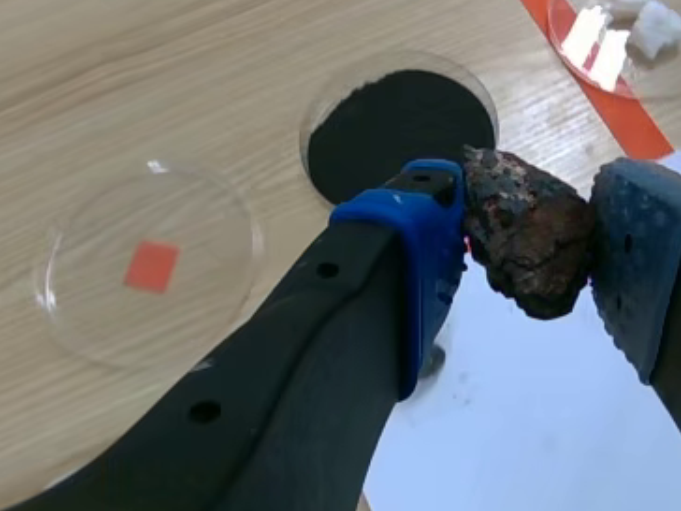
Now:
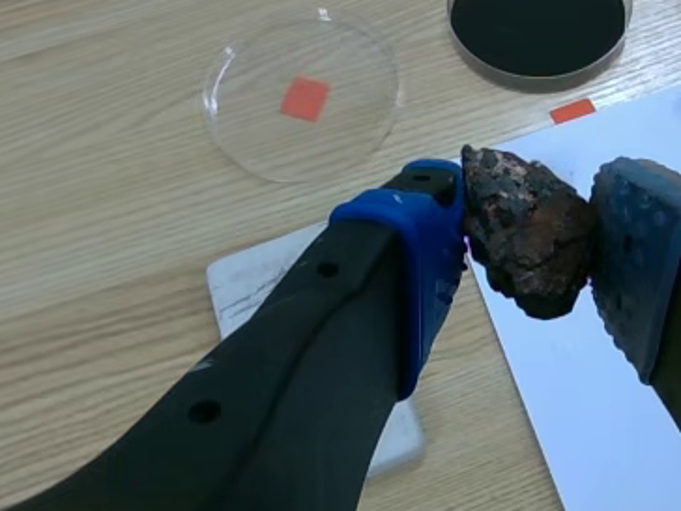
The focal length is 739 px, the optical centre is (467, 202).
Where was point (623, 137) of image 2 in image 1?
hidden
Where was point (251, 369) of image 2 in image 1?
on the gripper
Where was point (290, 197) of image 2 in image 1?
[140, 386]
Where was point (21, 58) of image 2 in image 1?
out of view
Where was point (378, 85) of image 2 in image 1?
[233, 242]
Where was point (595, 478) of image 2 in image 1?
out of view
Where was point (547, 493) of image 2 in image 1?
out of view
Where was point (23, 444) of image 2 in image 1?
out of view
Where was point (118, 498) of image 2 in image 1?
on the gripper
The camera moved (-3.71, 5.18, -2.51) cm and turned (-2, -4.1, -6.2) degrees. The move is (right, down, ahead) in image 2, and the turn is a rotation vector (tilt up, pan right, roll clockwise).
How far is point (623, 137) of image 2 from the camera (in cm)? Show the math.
In image 1: hidden, so can't triangulate
Depth by eye ≈ 33.0 cm
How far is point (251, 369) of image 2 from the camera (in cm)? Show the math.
In image 1: it moves with the camera, so can't triangulate
Depth by eye ≈ 8.4 cm
